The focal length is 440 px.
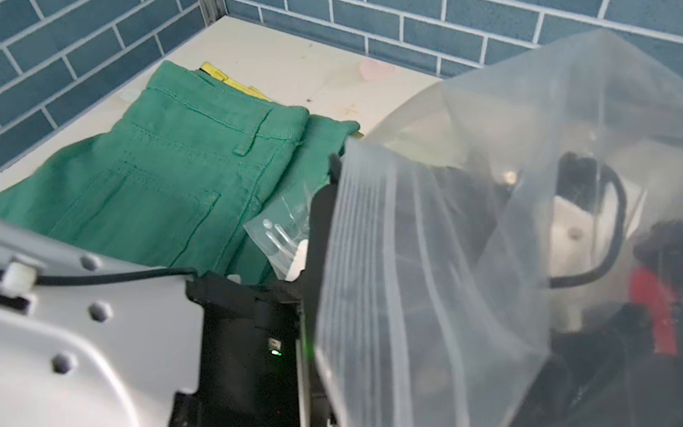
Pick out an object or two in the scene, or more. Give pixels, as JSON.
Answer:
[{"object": "vacuum bag", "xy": [424, 289]}]

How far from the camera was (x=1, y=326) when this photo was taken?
109 mm

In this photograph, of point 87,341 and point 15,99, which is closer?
point 87,341

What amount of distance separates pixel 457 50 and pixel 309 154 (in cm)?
36.2

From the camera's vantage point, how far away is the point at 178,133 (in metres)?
0.433

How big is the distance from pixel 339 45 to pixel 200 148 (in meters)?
0.409

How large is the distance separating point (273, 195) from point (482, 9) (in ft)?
1.317

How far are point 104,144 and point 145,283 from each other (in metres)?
0.331

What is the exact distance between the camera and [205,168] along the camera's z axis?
399mm

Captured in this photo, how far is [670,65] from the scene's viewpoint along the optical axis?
0.510 metres

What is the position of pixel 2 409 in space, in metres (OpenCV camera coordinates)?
(-0.093, 0.050, 0.114)

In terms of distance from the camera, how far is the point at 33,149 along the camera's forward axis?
25.49 inches

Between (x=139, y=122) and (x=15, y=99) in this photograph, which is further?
(x=15, y=99)

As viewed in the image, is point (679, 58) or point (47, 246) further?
point (679, 58)

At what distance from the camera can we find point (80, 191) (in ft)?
1.294

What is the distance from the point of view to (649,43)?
512 mm

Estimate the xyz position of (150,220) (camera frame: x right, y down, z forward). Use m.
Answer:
(-0.158, 0.008, 0.364)

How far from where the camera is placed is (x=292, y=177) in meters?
0.380
